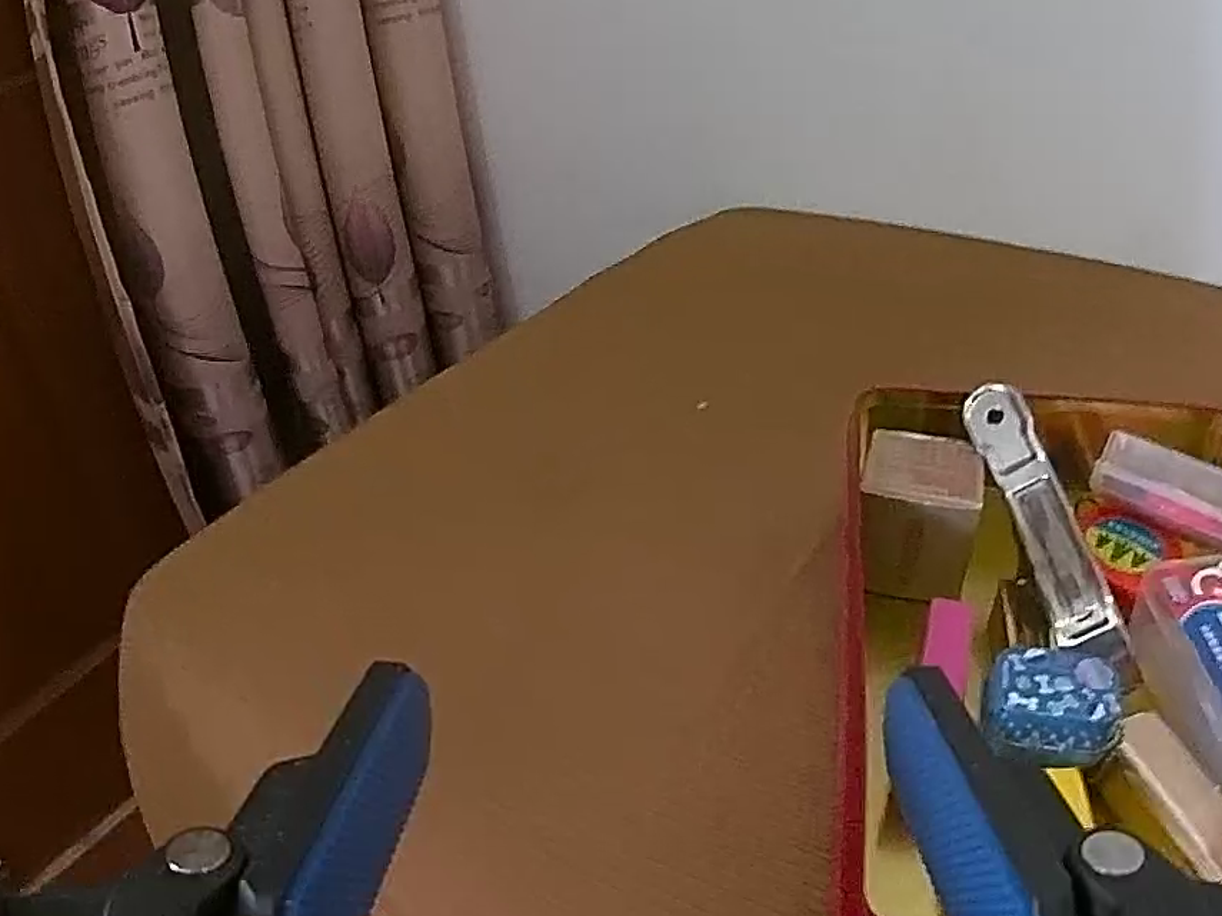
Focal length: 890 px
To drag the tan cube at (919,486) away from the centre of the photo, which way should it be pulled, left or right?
Right.
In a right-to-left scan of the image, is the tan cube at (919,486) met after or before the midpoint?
Before.
